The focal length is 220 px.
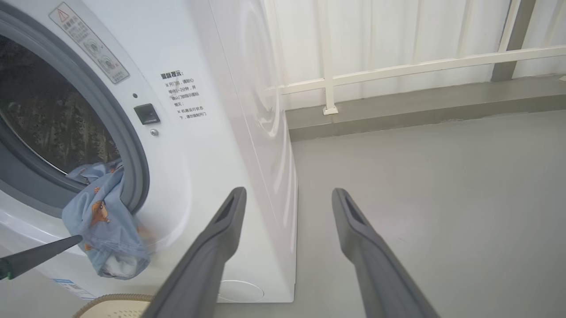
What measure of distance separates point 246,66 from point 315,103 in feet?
2.624

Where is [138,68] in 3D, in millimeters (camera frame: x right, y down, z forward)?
(-128, -81, 191)

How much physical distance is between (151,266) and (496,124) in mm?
1268

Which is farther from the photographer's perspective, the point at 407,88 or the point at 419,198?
the point at 407,88

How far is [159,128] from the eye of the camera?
24.4 cm

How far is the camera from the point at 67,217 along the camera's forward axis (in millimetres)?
318

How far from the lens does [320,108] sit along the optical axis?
1069 millimetres

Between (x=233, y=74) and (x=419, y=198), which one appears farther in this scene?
(x=419, y=198)

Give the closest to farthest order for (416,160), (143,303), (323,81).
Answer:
1. (143,303)
2. (416,160)
3. (323,81)

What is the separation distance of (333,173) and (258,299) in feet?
1.628

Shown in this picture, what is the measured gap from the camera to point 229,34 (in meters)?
0.238

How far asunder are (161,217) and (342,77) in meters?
0.860

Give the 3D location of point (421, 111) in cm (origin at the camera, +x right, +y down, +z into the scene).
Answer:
(60.7, -19.8, 91.0)

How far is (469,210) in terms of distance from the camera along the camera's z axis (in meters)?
0.554

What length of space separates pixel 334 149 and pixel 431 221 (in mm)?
458

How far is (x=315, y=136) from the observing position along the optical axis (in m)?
0.990

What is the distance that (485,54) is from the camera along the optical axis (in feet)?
2.761

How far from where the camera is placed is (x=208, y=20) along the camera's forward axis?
189mm

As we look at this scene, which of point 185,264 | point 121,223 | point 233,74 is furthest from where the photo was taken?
point 121,223

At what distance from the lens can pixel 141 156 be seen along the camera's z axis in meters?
0.271

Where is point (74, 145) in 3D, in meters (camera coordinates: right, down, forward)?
(-0.494, -0.029, 0.497)

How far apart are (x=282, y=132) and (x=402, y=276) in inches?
19.52

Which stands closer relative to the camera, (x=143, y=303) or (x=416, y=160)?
(x=143, y=303)
